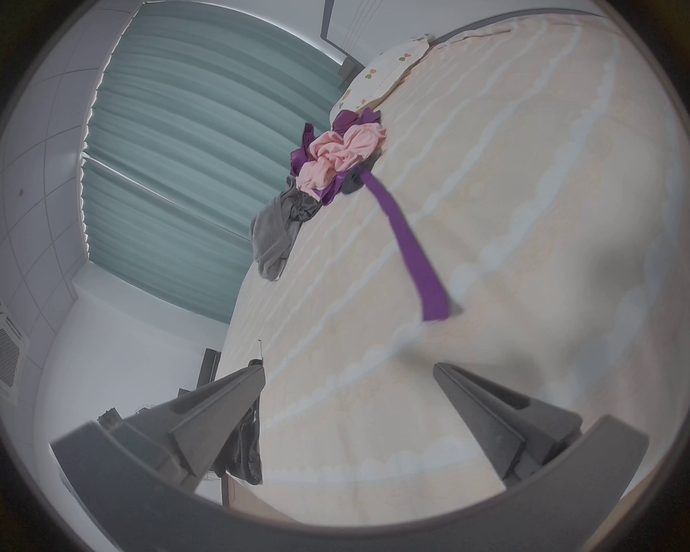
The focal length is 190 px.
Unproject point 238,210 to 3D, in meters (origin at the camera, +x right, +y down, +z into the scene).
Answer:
(-0.964, -0.605, 1.503)

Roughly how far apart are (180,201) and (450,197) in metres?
2.079

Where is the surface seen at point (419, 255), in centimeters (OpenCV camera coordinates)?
(5.7, -1.6, 13.5)

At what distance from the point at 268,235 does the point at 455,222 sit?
46.1 cm

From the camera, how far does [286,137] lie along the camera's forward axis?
1.193m

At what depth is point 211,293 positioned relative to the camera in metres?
2.083

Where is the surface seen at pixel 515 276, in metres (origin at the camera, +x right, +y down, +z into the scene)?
(0.087, 0.000, 0.075)

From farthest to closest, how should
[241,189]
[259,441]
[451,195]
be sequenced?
[241,189] > [259,441] > [451,195]

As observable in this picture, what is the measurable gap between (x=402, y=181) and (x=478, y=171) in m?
0.090

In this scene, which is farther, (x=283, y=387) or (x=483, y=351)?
(x=283, y=387)

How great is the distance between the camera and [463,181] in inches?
4.85

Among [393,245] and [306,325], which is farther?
[306,325]

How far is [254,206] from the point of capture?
1.513 m

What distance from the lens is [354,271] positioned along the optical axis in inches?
7.94

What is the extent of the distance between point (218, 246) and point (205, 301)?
3.226 feet

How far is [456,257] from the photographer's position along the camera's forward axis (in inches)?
4.30

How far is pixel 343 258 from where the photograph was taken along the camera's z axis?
0.765 feet

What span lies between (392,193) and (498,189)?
0.387 feet

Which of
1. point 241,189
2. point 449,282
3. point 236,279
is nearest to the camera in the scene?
point 449,282

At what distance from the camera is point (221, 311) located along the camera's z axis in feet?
7.627

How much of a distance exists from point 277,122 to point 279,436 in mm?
1692

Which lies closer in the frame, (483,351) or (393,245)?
(483,351)

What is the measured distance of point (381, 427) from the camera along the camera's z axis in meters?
0.100
